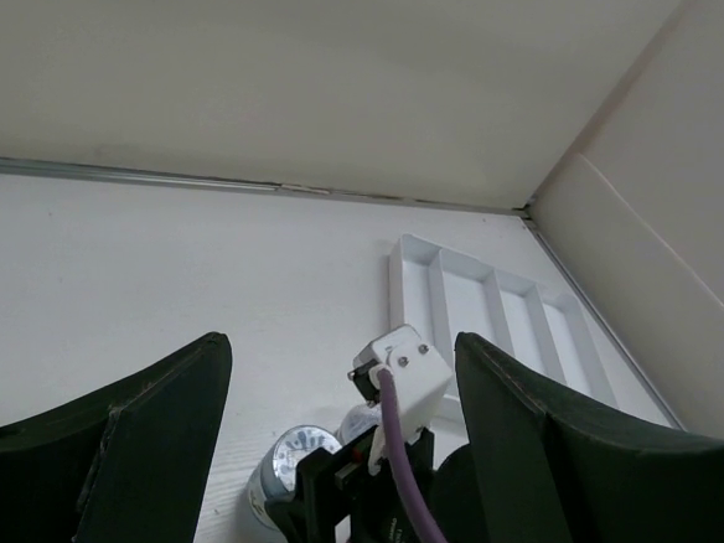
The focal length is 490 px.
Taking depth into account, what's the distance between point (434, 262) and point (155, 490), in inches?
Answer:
Roughly 25.6 inches.
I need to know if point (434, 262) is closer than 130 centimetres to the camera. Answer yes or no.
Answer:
yes
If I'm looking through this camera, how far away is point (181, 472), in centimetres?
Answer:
10.7 centimetres, roughly.
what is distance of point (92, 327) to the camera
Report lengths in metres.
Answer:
Roughly 0.462 metres.
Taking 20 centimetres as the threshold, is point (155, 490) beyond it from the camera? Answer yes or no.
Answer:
no
